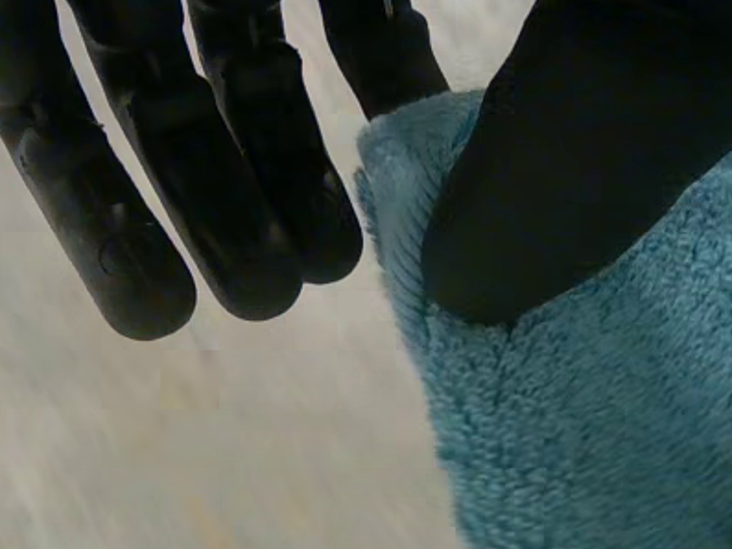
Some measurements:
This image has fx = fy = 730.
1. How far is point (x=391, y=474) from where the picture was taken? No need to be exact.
It's 552 mm away.
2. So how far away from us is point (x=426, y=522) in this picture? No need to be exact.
533 mm from the camera.
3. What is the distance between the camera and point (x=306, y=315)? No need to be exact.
It's about 620 mm away.
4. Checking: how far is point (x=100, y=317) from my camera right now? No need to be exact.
Somewhere near 634 mm.
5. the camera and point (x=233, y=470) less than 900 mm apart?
yes
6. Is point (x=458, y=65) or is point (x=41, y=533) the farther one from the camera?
The farther one is point (x=458, y=65).
